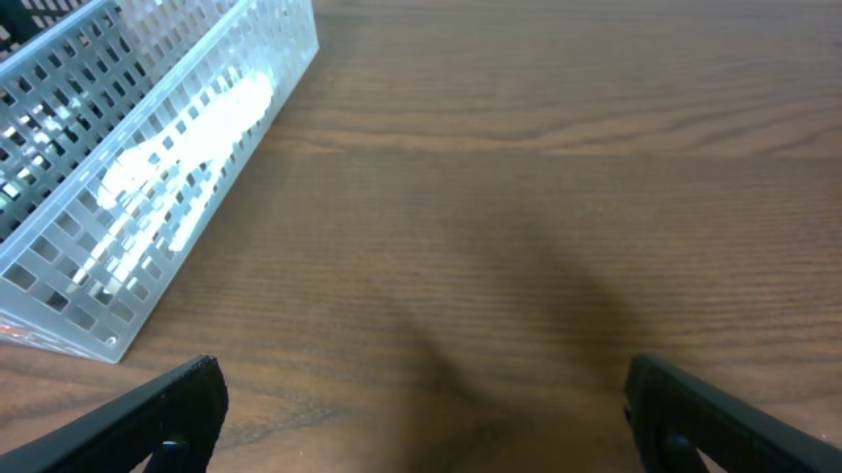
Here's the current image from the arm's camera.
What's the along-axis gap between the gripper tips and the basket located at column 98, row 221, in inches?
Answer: 4.2 inches.
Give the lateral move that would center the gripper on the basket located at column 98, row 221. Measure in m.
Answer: Left by 0.148 meters.
